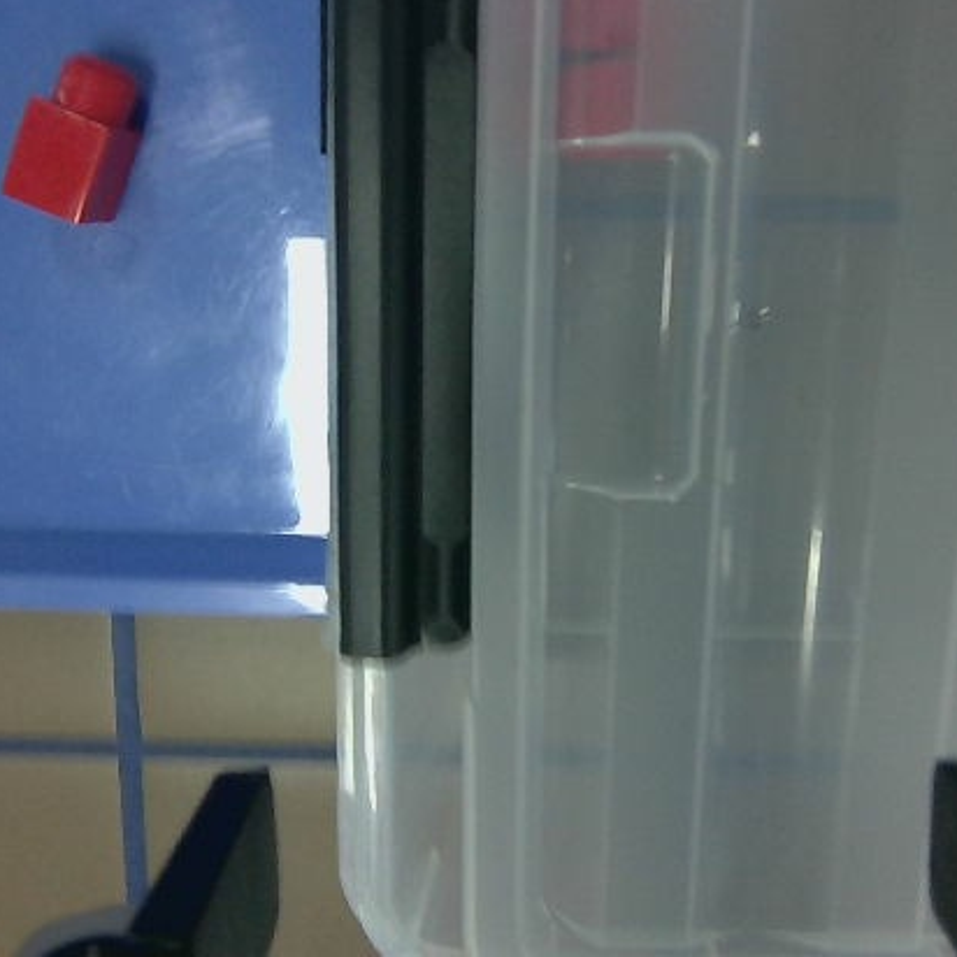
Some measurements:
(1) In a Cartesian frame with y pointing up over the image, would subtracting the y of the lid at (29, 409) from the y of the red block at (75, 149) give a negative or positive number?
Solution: positive
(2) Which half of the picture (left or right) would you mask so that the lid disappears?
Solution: left
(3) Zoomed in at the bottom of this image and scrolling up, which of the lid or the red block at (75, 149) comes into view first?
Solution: the lid
